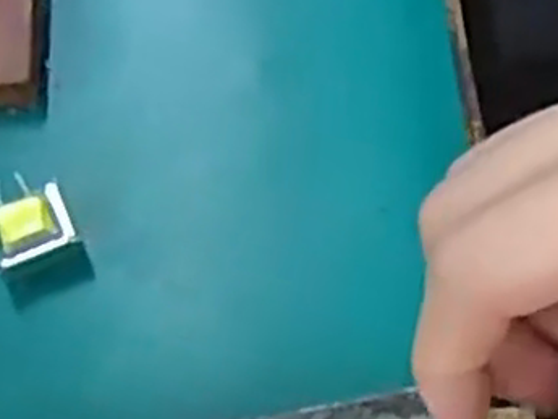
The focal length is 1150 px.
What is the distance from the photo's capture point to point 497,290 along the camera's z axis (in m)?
0.20

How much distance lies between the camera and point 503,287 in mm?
195

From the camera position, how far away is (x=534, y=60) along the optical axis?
1.945 ft

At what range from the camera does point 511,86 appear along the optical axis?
58.6 centimetres

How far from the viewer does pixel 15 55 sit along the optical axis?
29.0 centimetres

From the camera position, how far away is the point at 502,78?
587 millimetres

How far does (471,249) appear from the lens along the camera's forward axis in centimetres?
19.8

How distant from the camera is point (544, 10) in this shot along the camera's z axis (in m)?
0.60

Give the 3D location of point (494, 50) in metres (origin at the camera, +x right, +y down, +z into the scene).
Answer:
(0.111, -0.082, 0.596)

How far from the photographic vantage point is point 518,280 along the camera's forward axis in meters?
0.19
